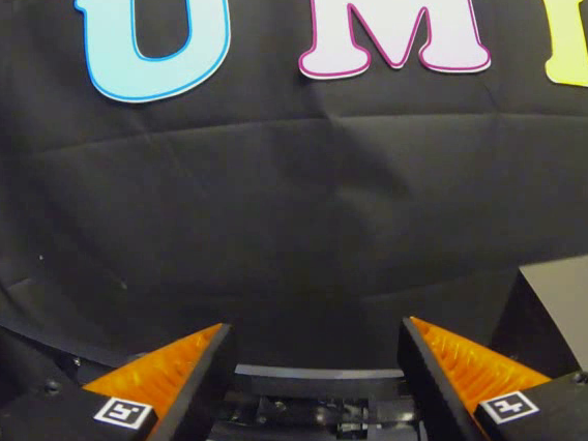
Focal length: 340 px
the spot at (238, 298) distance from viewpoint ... 0.711 m
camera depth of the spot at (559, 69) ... 0.468 m
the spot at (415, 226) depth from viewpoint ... 0.628 m
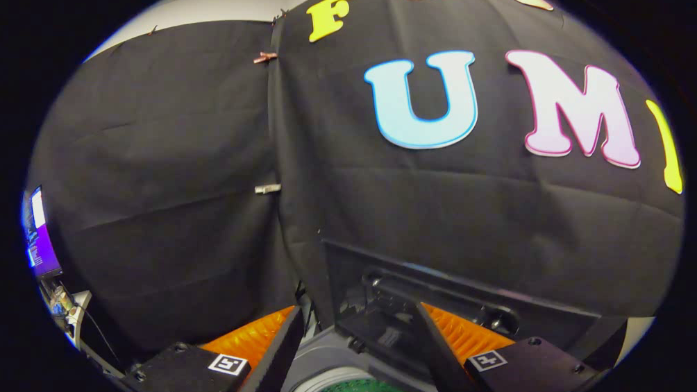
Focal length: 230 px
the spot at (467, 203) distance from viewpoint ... 0.521 m
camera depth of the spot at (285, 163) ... 0.913 m
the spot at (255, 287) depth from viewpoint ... 0.929 m
